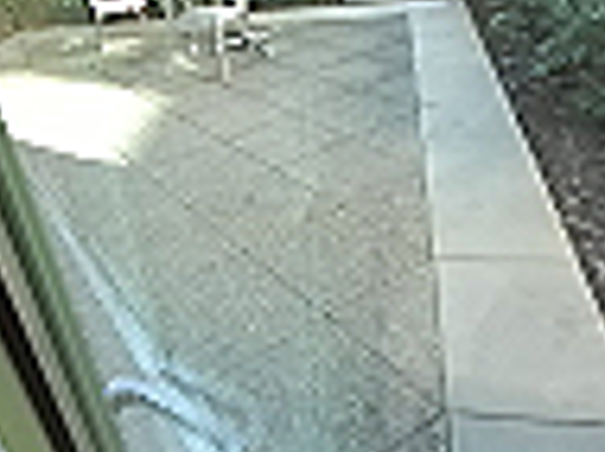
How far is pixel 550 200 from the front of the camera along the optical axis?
1850 millimetres

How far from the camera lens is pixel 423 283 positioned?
5.019ft

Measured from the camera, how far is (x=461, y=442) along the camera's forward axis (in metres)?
1.171

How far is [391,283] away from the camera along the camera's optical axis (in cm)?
148.3

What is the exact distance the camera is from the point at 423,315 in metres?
1.445

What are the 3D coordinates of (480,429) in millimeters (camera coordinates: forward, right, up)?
(1186, 359, -414)

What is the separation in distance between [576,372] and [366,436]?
0.489 metres

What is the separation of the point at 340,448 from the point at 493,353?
441mm

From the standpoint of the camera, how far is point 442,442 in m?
1.175

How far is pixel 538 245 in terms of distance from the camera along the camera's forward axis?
1.676 m

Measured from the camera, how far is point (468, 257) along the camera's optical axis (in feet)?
5.374

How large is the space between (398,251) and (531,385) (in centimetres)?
47.5

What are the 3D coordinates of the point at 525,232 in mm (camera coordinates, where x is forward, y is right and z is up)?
(1720, 646, -19)

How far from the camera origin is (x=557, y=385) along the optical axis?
1266 mm

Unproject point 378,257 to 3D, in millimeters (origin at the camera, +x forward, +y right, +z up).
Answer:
(1499, 195, -83)
